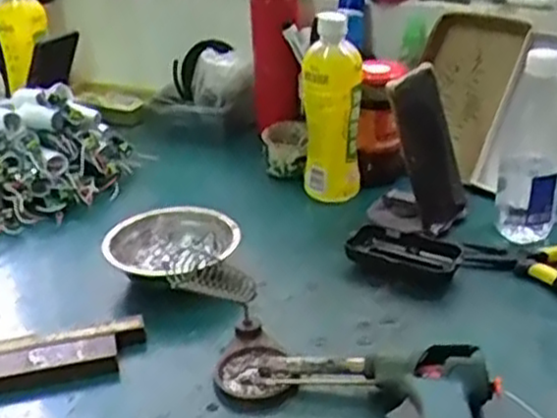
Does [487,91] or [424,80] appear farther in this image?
[487,91]

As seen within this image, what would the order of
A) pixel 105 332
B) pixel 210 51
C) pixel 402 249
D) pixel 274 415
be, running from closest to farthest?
1. pixel 274 415
2. pixel 105 332
3. pixel 402 249
4. pixel 210 51

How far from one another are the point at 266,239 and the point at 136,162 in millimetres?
229

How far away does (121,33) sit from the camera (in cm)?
108.5

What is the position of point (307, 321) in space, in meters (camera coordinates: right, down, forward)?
(0.026, 0.097, 0.653)

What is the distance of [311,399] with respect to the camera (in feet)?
1.87

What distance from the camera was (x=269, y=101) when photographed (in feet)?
3.10

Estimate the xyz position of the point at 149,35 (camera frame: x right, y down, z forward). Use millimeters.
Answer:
(-181, -243, 1067)

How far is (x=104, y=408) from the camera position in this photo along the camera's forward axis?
574 millimetres

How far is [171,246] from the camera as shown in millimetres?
744

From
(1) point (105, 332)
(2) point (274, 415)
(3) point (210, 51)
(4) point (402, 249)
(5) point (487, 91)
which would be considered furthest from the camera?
(3) point (210, 51)

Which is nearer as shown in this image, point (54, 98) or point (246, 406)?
point (246, 406)

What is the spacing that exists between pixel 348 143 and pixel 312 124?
0.139 ft

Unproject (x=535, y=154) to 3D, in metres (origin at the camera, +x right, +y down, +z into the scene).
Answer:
(0.245, -0.051, 0.713)

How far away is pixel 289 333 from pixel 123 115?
1.645 feet

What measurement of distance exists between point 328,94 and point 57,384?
38.4cm

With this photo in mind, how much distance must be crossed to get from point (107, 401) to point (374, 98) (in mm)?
407

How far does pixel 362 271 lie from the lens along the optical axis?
2.310ft

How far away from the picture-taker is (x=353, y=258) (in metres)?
0.71

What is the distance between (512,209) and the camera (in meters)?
0.72

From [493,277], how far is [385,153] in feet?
0.69

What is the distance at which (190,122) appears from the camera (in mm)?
984

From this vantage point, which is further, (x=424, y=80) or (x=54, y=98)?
(x=54, y=98)
